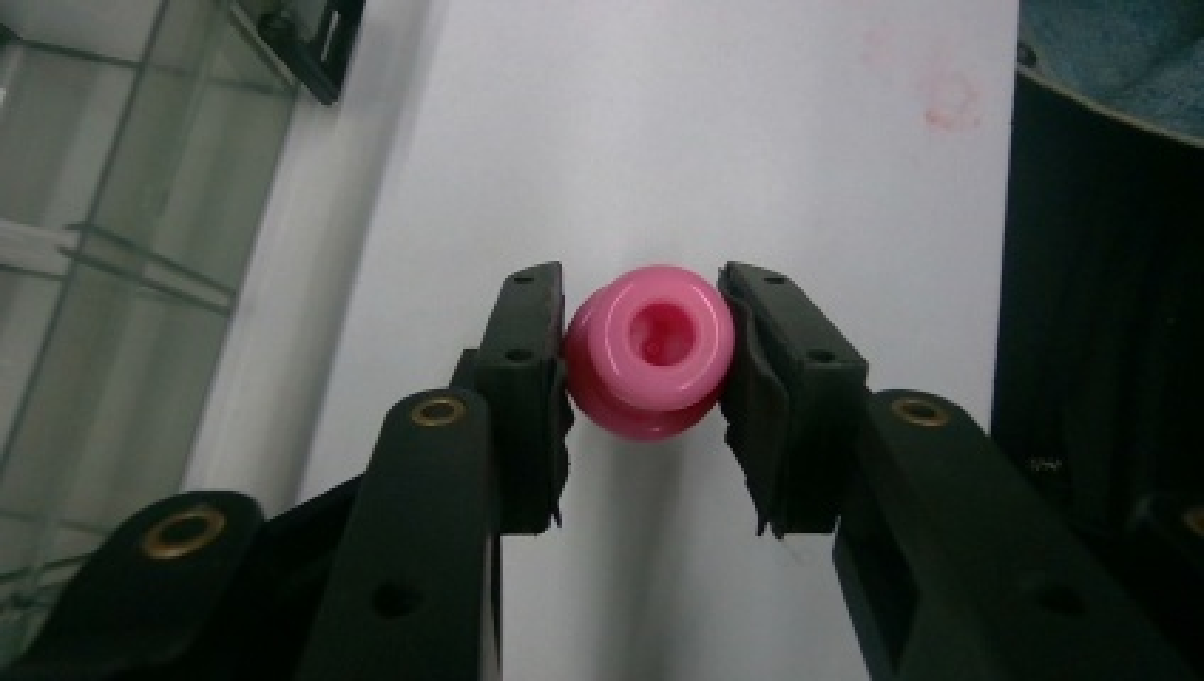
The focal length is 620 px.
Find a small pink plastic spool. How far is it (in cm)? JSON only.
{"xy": [648, 341], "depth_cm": 9.2}
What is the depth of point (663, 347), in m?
0.09
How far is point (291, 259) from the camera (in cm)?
12.7
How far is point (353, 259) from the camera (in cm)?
12.8
